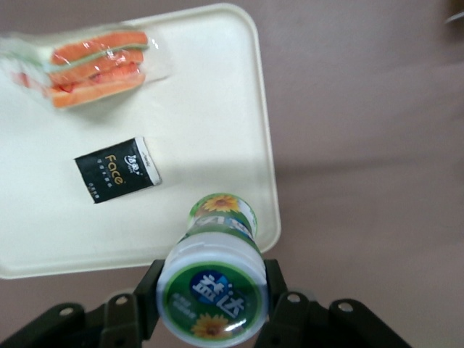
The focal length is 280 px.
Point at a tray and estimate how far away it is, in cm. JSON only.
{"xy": [211, 80], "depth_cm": 29.4}
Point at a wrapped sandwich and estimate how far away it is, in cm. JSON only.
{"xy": [88, 61], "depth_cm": 22.4}
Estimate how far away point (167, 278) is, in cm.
12.5
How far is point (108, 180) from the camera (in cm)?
29.6
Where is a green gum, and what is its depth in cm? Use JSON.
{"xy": [214, 286], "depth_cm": 12.6}
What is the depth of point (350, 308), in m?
0.096
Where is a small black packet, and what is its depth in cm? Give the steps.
Location: (117, 177)
Opposite edges: (84, 182), (148, 160)
Span in pixels = sqrt((148 - 84)^2 + (182 - 160)^2) = 68 px
True span: about 7.3 cm
Distance = focal length * true span / span in pixels = 280 * 7.3 / 68 = 30.1 cm
